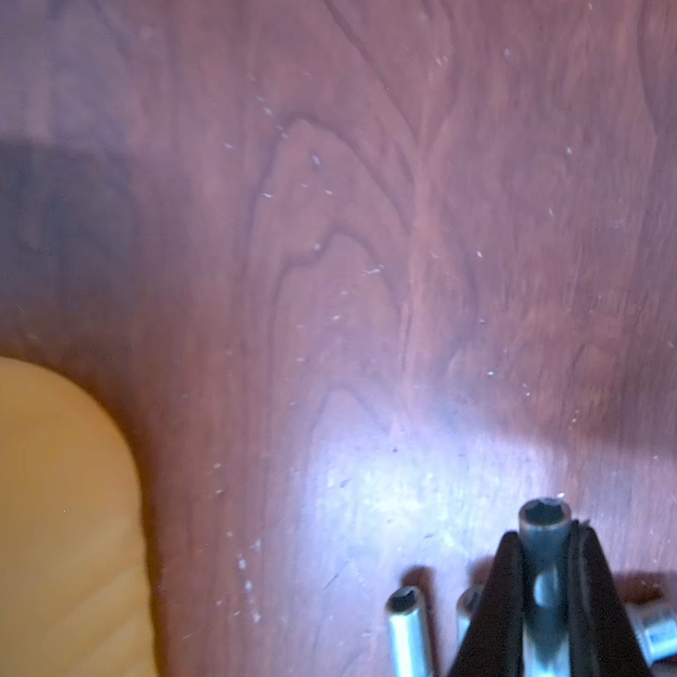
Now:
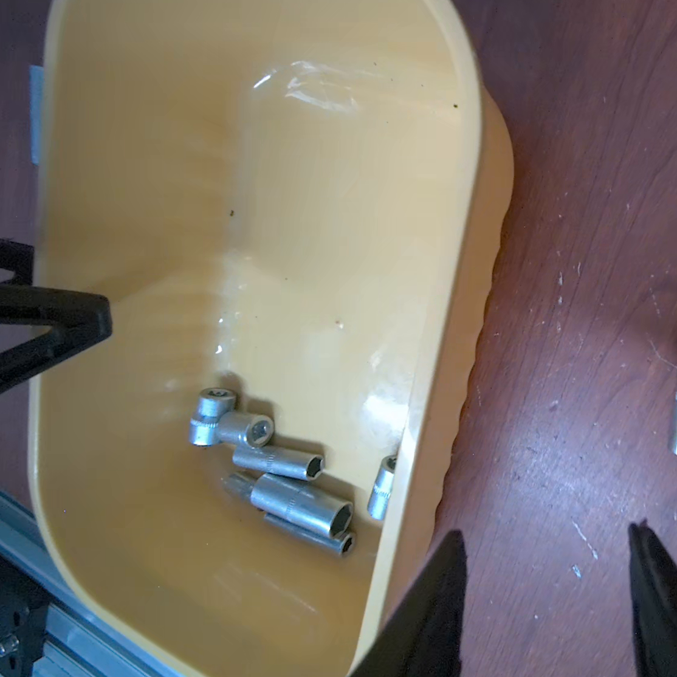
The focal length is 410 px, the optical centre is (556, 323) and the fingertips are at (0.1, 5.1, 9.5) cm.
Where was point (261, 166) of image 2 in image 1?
out of view
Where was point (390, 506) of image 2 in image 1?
out of view
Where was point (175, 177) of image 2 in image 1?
out of view
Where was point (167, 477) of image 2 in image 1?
out of view
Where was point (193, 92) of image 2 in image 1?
out of view
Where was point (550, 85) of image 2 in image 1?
[159, 344]
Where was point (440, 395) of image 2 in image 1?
out of view
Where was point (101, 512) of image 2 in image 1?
out of view
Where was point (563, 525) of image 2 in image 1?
out of view
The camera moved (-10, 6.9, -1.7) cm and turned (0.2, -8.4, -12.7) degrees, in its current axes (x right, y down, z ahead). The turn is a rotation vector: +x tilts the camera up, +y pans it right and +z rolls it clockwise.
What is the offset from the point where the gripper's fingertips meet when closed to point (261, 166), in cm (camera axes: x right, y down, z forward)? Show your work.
In image 1: out of view, so can't triangulate
Depth by eye ≈ 19.2 cm
Right of the camera ≈ -13.8 cm
Down from the camera ≈ -6.9 cm
Offset = (right, down, depth) - fingertips = (-13.8, -6.9, 19.2) - (0.1, 5.1, 9.5) = (-13.9, -12.0, 9.7) cm
Between the fingers? no
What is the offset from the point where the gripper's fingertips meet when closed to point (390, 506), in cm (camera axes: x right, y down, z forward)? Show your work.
In image 1: out of view, so can't triangulate
Depth by eye ≈ 12.3 cm
Right of the camera ≈ -5.0 cm
Down from the camera ≈ 5.1 cm
Offset = (right, down, depth) - fingertips = (-5.0, 5.1, 12.3) - (0.1, 5.1, 9.5) = (-5.1, 0.0, 2.8) cm
Between the fingers? no
